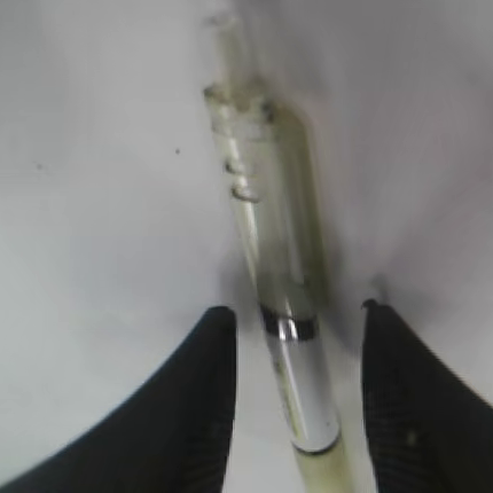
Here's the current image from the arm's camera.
Please give the horizontal and the vertical move that line up the jaws with the pen located at [279, 229]. Answer: left 0.4 cm, then up 3.0 cm
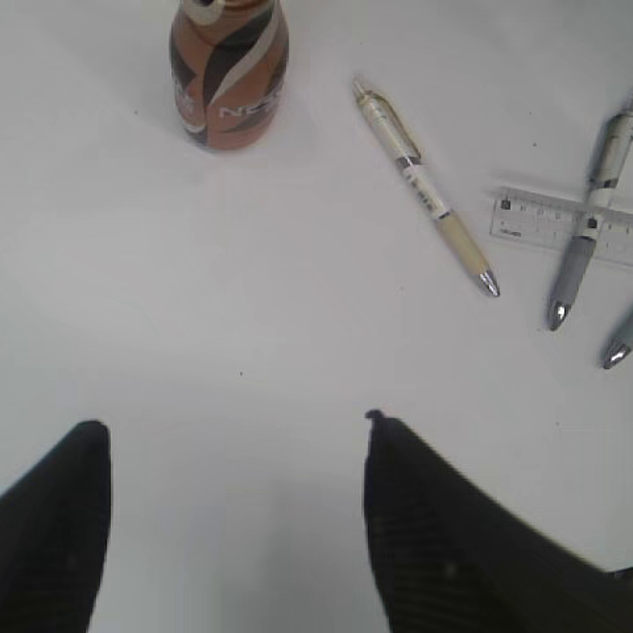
Please give the horizontal and the vertical move that line up the jaws with the coffee located at [228, 70]. Answer: left 0.3 cm, then up 6.3 cm
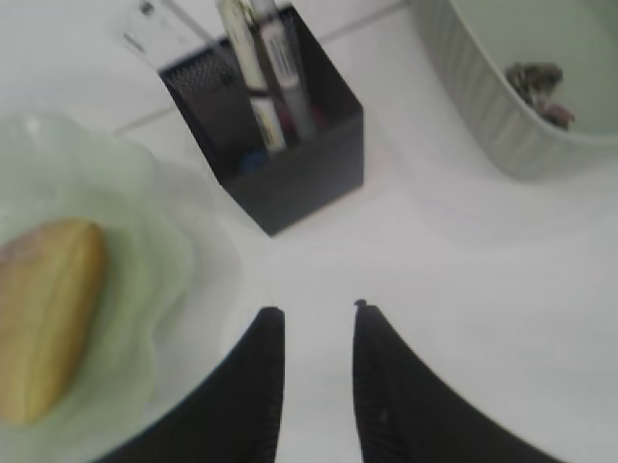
Please give the horizontal and the vertical move that line up the jaws with the ruler located at [159, 33]. Answer: left 6.8 cm, then up 7.2 cm
